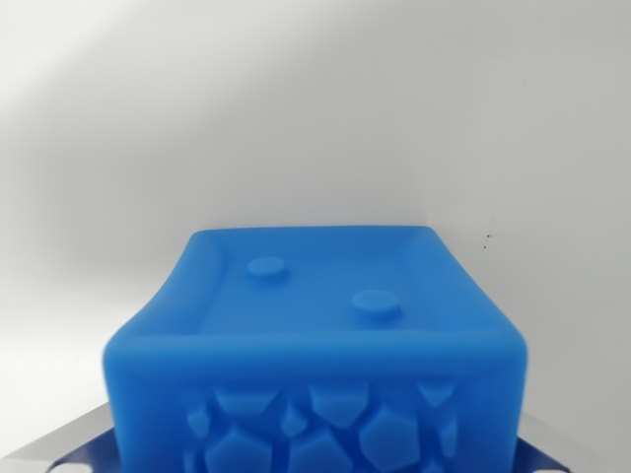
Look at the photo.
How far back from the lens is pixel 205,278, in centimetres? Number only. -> 8.9
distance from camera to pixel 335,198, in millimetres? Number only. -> 110
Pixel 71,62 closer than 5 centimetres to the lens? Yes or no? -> no
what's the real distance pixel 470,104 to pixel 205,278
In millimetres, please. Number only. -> 64
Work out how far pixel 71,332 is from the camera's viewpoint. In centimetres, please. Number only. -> 12.0
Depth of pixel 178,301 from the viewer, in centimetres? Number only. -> 8.1
